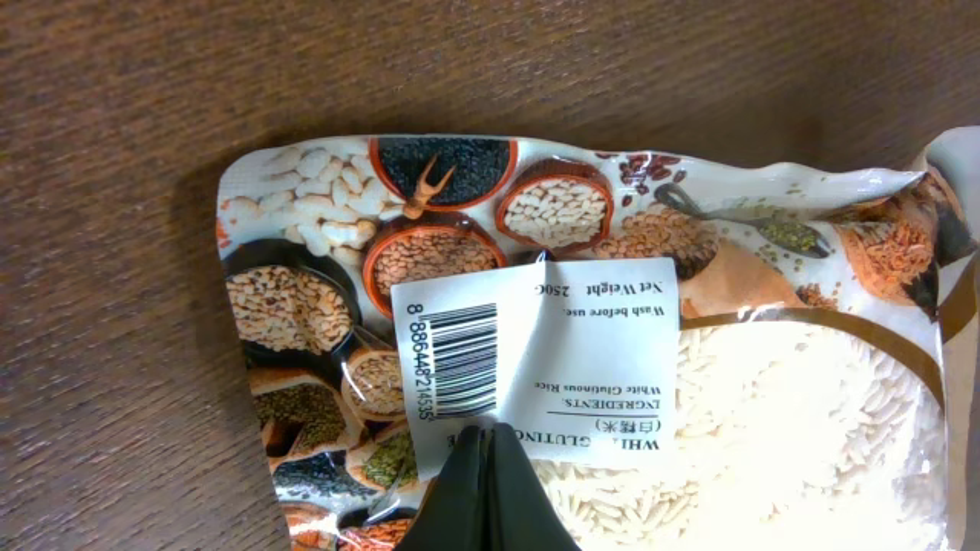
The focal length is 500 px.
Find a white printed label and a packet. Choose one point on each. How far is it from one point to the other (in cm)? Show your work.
White printed label: pixel (539, 342), depth ~ 8.8 cm
Packet: pixel (821, 257), depth ~ 9.0 cm
Gap across the image ~ 5.4 cm
Depth gap = 9.0 - 8.8 = 0.2 cm
Straight-line distance = sqrt(gap across the image**2 + depth gap**2) = sqrt(5.4**2 + 0.2**2) = 5.4 cm
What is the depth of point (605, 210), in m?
0.089
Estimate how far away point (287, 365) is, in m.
0.083
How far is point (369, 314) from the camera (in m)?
0.082
